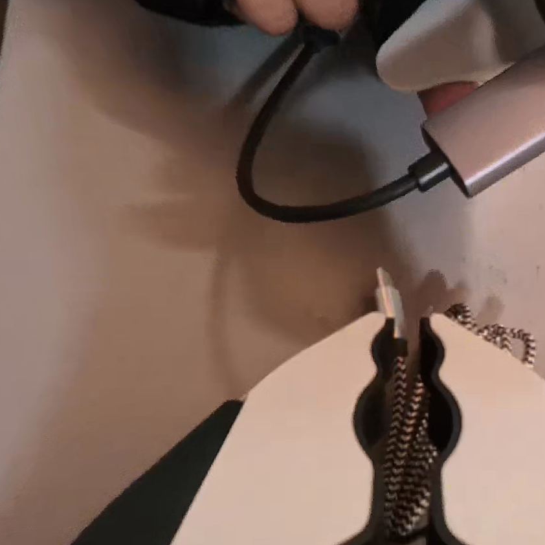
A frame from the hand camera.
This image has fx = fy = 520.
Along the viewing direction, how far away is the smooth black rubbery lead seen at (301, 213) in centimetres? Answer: approx. 15.5cm
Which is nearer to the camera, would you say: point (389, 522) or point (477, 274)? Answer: point (389, 522)
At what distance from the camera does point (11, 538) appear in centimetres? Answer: approx. 15.1cm
